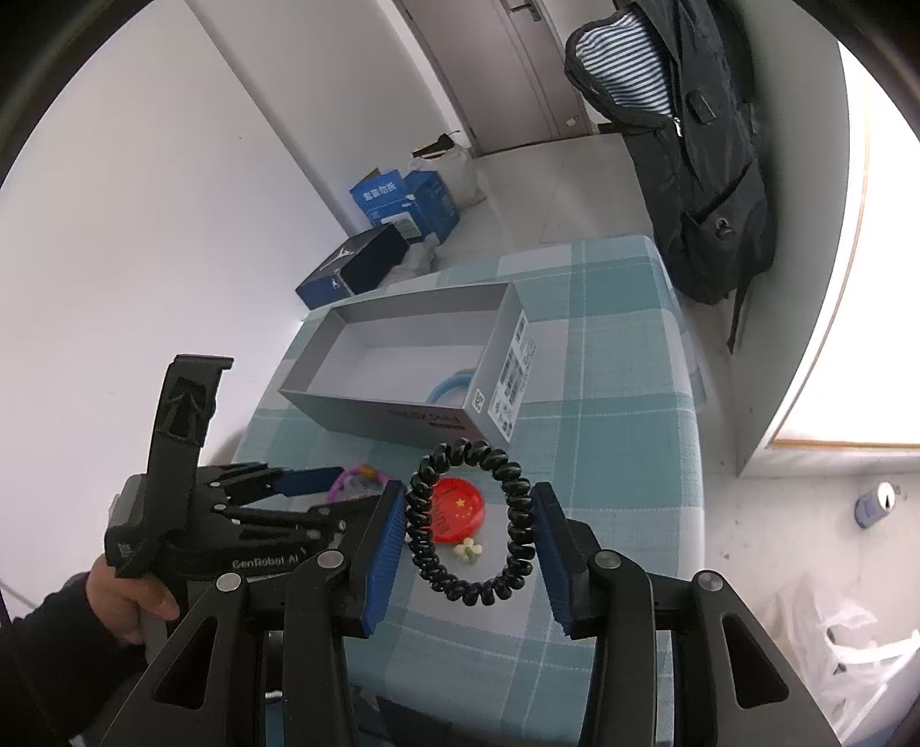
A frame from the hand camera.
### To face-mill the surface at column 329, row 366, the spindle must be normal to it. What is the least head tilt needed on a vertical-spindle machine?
89°

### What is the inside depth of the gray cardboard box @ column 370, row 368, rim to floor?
58 millimetres

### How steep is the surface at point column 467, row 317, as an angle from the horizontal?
87°

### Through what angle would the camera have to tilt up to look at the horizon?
43°

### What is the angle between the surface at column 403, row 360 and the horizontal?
2°

